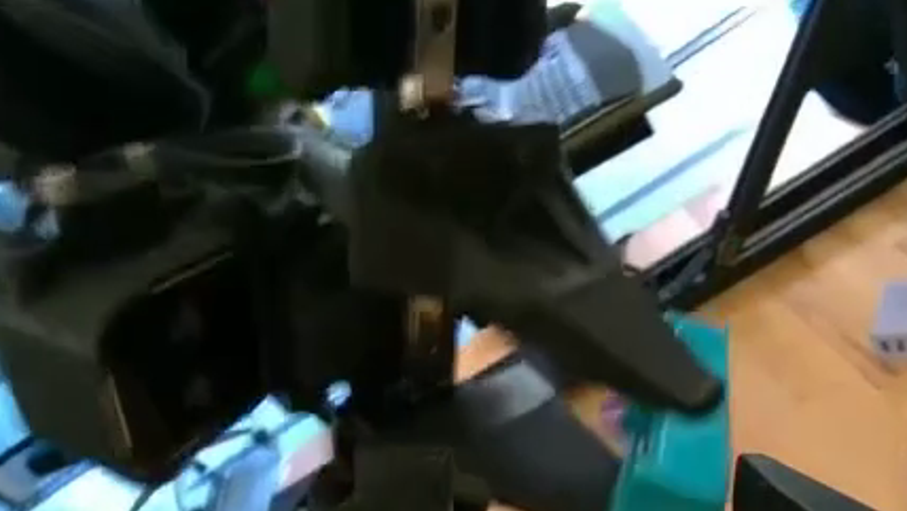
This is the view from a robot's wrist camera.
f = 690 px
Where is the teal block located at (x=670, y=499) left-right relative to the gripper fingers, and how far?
Right by 1.2 centimetres
